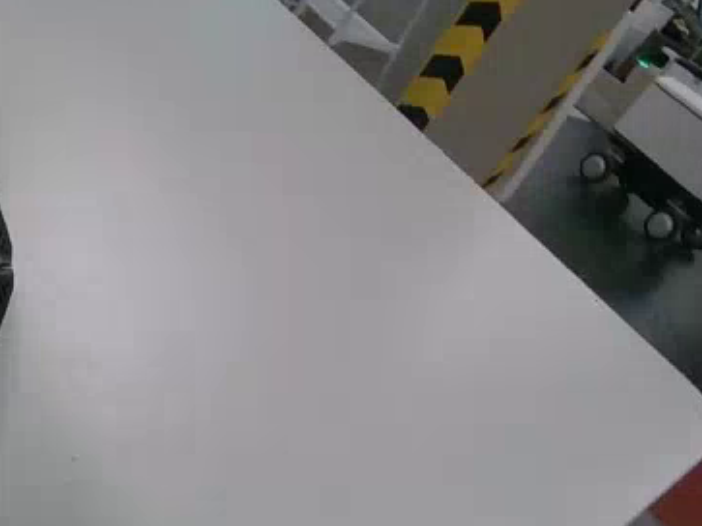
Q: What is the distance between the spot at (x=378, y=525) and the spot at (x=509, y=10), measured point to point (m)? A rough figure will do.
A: 2.3
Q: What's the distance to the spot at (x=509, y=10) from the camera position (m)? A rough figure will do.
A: 2.3
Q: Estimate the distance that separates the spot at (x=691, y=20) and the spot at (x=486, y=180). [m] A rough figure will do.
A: 6.9
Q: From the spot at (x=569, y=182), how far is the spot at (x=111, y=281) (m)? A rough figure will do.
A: 4.4
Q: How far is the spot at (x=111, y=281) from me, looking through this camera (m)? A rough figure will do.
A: 0.3
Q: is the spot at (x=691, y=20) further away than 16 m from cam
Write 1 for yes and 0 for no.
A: 0
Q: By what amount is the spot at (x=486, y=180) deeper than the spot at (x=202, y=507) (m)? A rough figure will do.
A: 2.9
